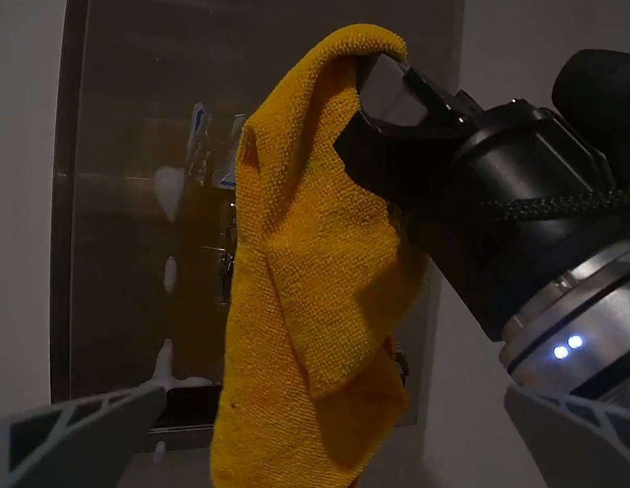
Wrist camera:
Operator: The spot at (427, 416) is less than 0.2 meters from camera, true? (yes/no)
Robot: no
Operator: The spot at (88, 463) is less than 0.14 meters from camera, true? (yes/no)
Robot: yes
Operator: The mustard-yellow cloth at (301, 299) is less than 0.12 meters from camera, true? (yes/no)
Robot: no
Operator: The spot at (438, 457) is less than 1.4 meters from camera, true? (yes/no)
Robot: yes
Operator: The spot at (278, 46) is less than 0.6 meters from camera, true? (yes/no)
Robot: yes
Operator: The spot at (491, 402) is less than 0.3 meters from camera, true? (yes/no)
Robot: no
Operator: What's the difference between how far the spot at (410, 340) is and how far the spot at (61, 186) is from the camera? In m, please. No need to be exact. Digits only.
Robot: 0.17
